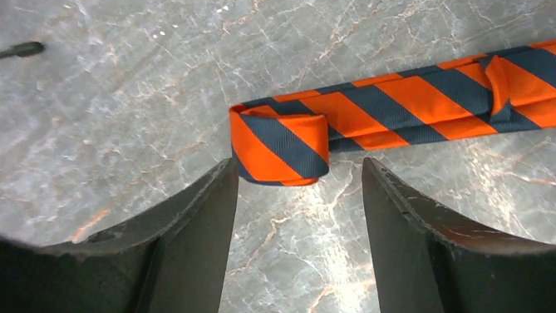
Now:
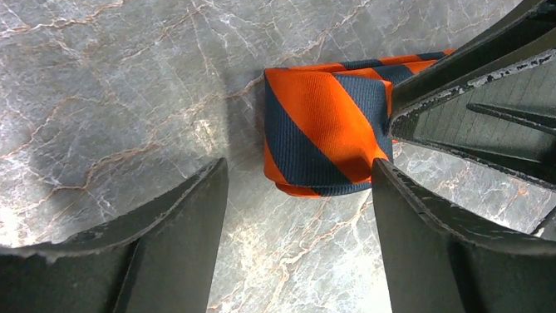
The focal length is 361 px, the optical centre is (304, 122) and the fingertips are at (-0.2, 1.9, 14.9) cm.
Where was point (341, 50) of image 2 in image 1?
[319, 78]
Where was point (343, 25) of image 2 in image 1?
[321, 59]
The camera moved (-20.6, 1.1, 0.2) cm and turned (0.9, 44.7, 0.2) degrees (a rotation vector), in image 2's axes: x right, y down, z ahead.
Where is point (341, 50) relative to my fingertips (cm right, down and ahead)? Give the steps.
Match in image 1: (319, 78)
Lens distortion: small
Without the rotation = (319, 78) rotated by (-0.9, -44.7, -0.2) degrees = (-25, 70)
Shift in x = -25 - 341 = -366 px
Pixels from centre = -25 - 304 = -329 px
Depth = (focal length * move right - pixels from centre * move ahead) / shift = (361 * (-20.6) - (-329) * 0.2) / (-366) = (-7436.6 - (-65.8)) / (-366) = -7370.8 / (-366) = 20.1 cm
Right of the camera = (x - centre x) * depth / focal length = (341 - 304) * 20.1 / 361 = 2.1 cm
Down from the camera = (y - centre y) * depth / focal length = (50 - 122) * 20.1 / 361 = -4.0 cm
Offset = (right, down, depth) - fingertips = (2.1, -4.0, 20.1) - (-0.2, 1.9, 14.9) = (2.3, -5.9, 5.2) cm
Between the fingers? no
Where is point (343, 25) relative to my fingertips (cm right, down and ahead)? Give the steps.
Match in image 1: (321, 59)
Lens distortion: small
Without the rotation = (321, 59) rotated by (-0.9, -44.7, -0.2) degrees = (-21, 45)
Shift in x = -21 - 343 = -364 px
Pixels from centre = -21 - 304 = -325 px
Depth = (focal length * move right - pixels from centre * move ahead) / shift = (361 * (-20.6) - (-325) * 0.2) / (-364) = (-7436.6 - (-65)) / (-364) = -7371.6 / (-364) = 20.3 cm
Right of the camera = (x - centre x) * depth / focal length = (343 - 304) * 20.3 / 361 = 2.2 cm
Down from the camera = (y - centre y) * depth / focal length = (25 - 122) * 20.3 / 361 = -5.5 cm
Offset = (right, down, depth) - fingertips = (2.2, -5.5, 20.3) - (-0.2, 1.9, 14.9) = (2.4, -7.4, 5.4) cm
Between the fingers? no
